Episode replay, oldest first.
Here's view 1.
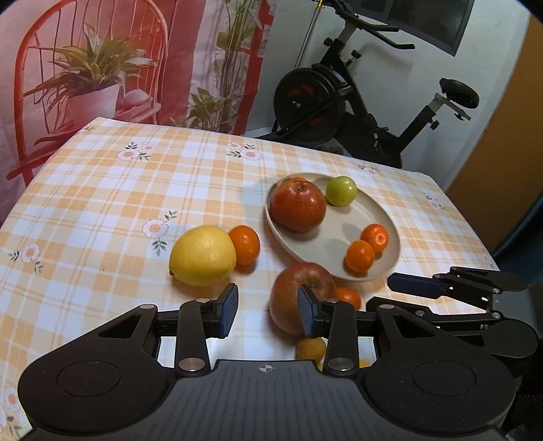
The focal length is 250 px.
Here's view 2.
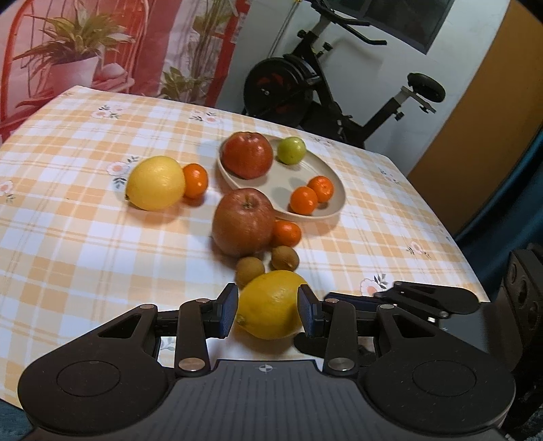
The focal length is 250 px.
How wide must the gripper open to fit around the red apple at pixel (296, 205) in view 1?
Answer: around 67 millimeters
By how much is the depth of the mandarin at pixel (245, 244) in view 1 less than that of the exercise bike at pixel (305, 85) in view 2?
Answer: 940 millimeters
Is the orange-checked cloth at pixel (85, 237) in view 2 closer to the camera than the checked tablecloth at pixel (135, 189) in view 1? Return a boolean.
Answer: true
